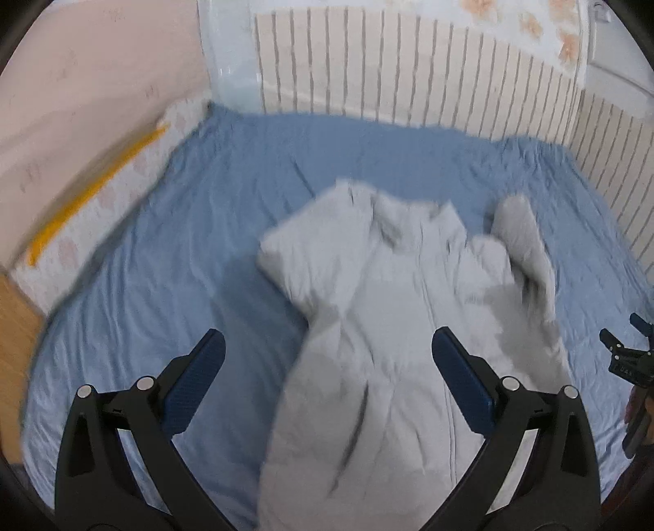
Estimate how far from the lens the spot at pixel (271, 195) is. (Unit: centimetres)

68.6 centimetres.

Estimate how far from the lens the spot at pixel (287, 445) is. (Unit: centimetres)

24.0 centimetres.

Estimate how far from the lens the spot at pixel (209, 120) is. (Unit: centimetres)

96.5 centimetres.

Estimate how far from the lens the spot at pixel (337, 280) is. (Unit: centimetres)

41.9 centimetres.

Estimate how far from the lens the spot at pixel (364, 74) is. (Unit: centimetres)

86.5 centimetres.

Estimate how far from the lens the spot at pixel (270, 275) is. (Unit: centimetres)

45.9 centimetres.

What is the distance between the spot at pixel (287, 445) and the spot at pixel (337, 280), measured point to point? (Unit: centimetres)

26.5 centimetres.

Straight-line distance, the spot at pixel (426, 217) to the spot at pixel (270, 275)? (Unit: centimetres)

35.4 centimetres.

